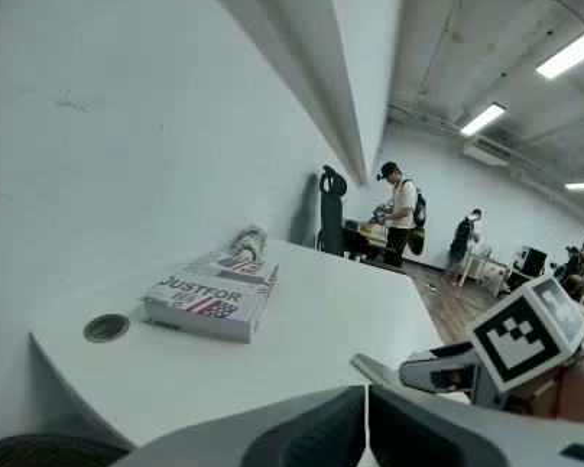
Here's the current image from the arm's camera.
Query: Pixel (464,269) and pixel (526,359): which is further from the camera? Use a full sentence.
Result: Of the pair pixel (464,269) and pixel (526,359), the one farther out is pixel (464,269).
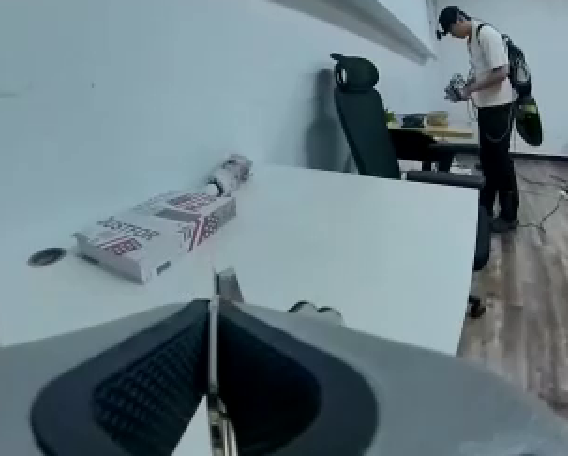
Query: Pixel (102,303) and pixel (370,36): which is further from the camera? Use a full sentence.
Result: Of the pair pixel (102,303) and pixel (370,36), the one farther out is pixel (370,36).
